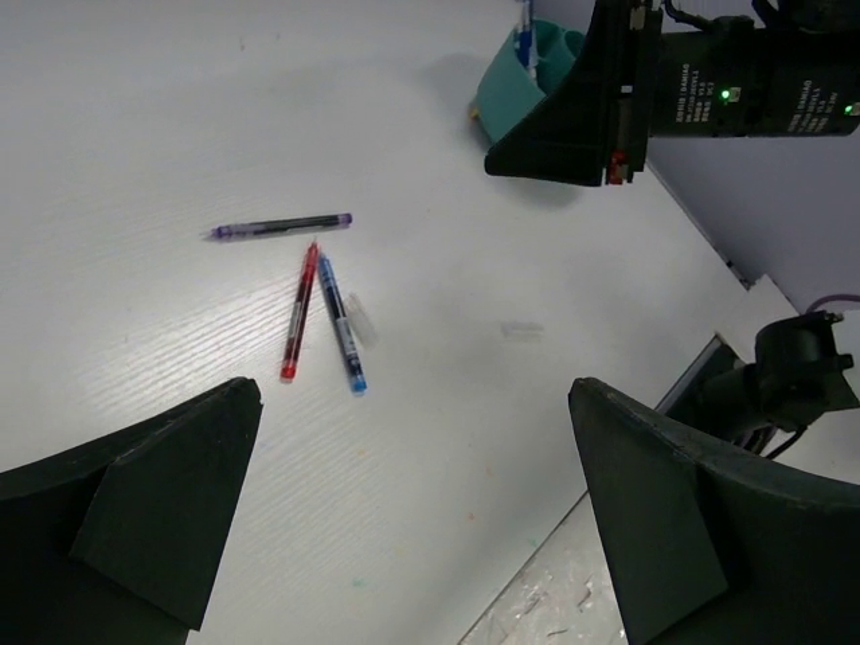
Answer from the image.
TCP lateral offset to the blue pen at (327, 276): 3.0 inches left
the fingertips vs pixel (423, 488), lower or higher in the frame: higher
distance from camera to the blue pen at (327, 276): 16.2 inches
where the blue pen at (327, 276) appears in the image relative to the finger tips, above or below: above
